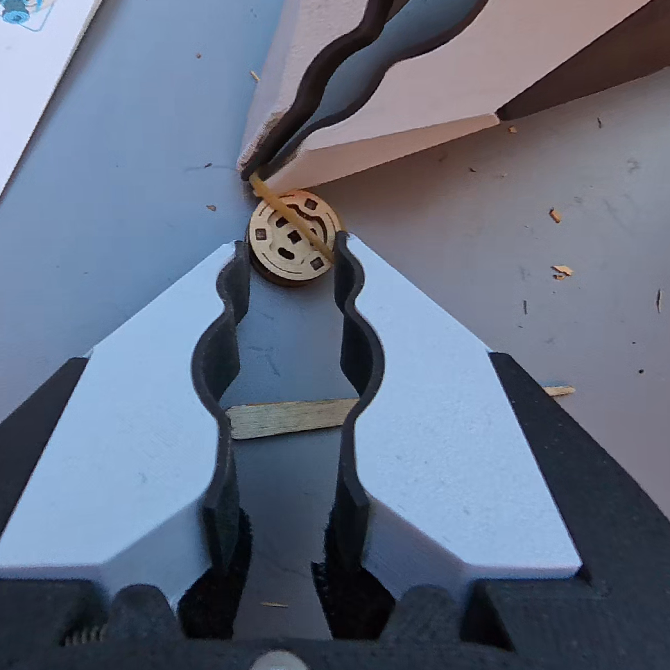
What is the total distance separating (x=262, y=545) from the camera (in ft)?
0.473

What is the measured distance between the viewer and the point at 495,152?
18.3 centimetres

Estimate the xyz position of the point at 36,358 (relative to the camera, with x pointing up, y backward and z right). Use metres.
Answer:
(-0.005, -0.134, -0.075)

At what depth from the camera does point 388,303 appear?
10.9 cm

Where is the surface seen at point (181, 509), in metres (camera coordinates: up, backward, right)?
(-0.021, -0.070, -0.020)

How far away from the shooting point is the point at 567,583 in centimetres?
6.6

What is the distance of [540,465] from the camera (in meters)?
0.079

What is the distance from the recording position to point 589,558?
0.068m

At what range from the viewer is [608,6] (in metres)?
0.109

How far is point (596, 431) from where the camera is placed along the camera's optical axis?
7.01 inches

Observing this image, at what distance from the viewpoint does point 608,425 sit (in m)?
0.179

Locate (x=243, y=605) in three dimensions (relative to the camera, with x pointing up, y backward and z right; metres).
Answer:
(-0.066, -0.141, -0.023)
